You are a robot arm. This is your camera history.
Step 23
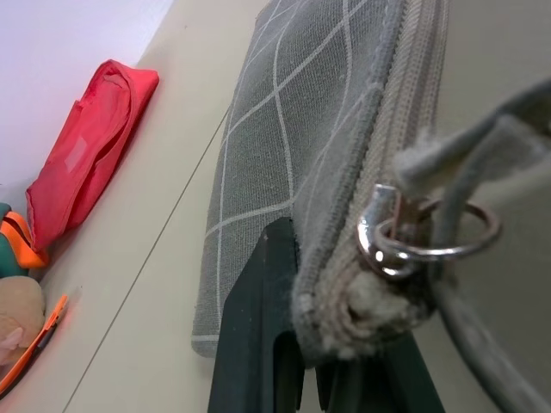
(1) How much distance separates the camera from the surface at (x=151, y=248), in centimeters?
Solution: 23
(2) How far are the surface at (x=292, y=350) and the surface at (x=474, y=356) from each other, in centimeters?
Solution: 4
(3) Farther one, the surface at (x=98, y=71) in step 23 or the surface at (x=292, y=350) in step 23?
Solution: surface at (x=98, y=71) in step 23
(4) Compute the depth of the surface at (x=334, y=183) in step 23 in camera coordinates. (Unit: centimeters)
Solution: 6
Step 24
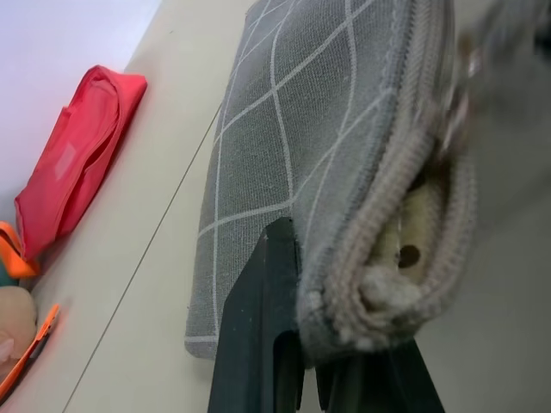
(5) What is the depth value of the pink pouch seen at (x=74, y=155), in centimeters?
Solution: 43
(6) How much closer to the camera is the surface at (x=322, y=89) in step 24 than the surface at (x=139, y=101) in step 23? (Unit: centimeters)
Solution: 26
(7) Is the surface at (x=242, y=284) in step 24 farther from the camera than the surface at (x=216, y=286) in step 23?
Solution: no
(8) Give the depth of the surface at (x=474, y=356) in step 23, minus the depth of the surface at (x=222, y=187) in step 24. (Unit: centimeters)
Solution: -6
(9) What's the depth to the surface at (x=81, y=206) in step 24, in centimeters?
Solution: 38
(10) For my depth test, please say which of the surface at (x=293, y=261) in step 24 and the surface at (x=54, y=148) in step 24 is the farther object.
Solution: surface at (x=54, y=148) in step 24
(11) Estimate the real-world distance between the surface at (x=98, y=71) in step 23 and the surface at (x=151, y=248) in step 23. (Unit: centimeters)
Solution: 42
